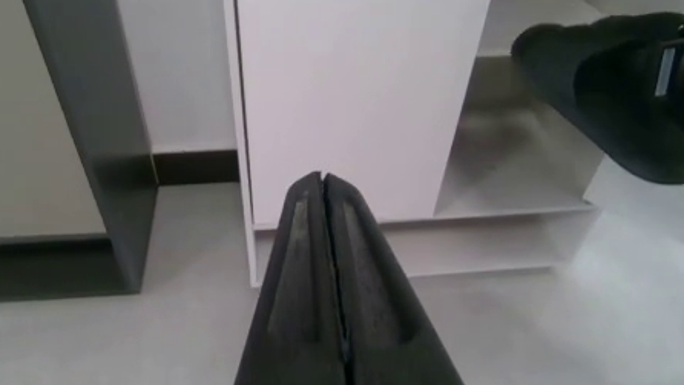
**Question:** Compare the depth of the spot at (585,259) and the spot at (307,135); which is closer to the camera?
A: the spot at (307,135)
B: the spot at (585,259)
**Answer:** A

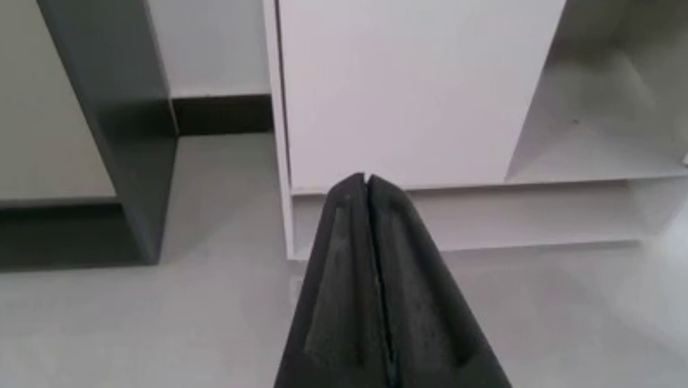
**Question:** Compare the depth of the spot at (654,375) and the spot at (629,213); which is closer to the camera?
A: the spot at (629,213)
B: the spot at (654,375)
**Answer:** B

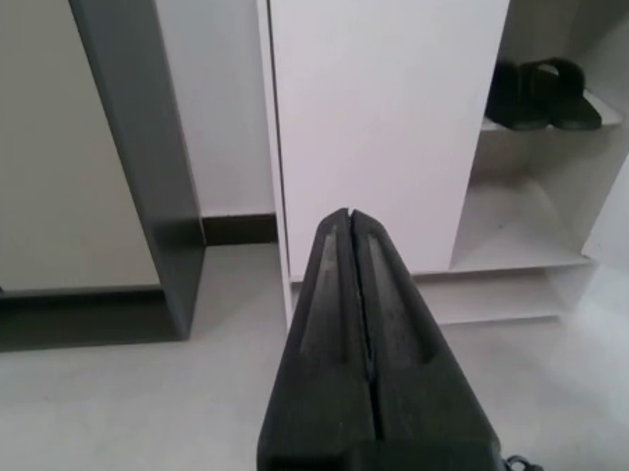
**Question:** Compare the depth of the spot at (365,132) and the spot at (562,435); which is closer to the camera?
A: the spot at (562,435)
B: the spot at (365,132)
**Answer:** B

